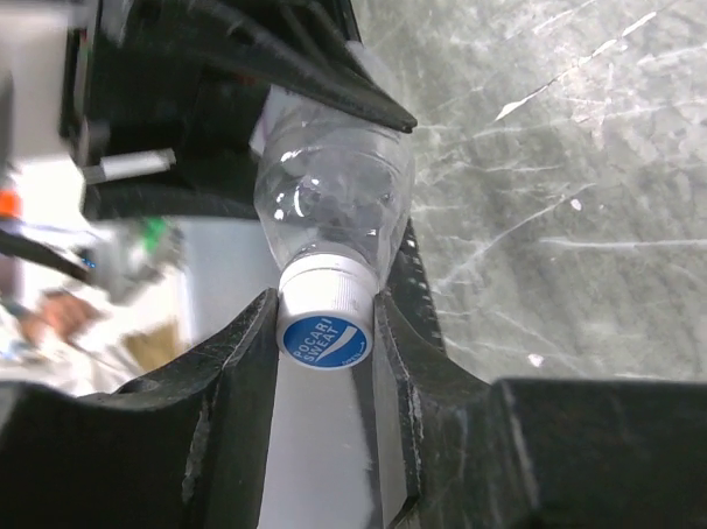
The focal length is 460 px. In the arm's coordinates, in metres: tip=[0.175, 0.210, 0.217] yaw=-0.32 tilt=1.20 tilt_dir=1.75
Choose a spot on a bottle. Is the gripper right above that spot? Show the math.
Bottle: at (335, 180)
Spot straight below the gripper: (598, 294)
Error right in the picture ≈ -0.015 m
Error up in the picture ≈ 0.046 m
Picture right, in the arm's axes = (cos(yaw), sin(yaw)) = (cos(-0.32), sin(-0.32)) = (0.949, -0.315)
Picture up, in the arm's axes = (-sin(yaw), cos(yaw)) = (0.315, 0.949)
Move = error right × picture right + error up × picture up = -0.015 × (0.949, -0.315) + 0.046 × (0.315, 0.949) = (0.000, 0.048) m
Goal = tip + move = (0.175, 0.210) + (0.000, 0.048) = (0.175, 0.258) m
Length of the move = √(0.000² + 0.048²) = 0.048 m
Lined up (within 0.02 m)? 0.048 ≥ 0.02, so no
